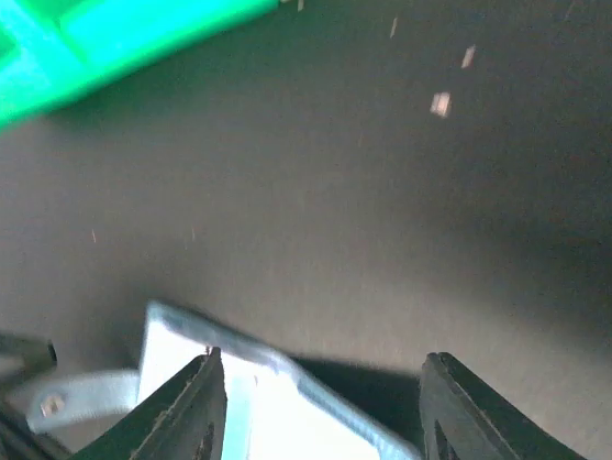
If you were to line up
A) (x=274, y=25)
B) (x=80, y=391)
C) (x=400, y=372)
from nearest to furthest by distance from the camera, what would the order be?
(x=400, y=372)
(x=274, y=25)
(x=80, y=391)

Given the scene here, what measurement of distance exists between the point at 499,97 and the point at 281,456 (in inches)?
6.24

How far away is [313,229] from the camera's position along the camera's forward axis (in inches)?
7.17

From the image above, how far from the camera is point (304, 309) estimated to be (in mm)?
184

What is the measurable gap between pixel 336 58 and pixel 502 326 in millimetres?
121

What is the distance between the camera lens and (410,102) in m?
0.161

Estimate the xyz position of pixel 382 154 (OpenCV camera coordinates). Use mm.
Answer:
(30, -29, 167)

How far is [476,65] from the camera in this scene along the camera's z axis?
149 millimetres

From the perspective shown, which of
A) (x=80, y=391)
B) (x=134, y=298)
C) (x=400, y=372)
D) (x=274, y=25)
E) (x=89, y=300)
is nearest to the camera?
(x=400, y=372)

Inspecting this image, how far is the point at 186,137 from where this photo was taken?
0.727ft

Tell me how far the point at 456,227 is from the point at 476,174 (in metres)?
0.020

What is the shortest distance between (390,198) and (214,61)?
115 mm

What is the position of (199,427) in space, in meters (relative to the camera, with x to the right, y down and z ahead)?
(-0.021, 0.039, 0.084)

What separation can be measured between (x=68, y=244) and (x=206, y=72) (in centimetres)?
14.8

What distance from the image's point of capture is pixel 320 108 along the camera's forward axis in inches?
7.12

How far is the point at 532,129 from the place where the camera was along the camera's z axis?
0.140 m

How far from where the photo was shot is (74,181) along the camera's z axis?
10.72 inches

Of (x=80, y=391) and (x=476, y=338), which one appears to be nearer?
(x=476, y=338)

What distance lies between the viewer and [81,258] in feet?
0.879

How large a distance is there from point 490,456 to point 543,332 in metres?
0.090

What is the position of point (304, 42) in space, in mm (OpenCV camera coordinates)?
(0, -81, 185)

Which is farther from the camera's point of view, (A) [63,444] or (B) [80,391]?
(A) [63,444]

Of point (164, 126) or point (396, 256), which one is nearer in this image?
point (396, 256)
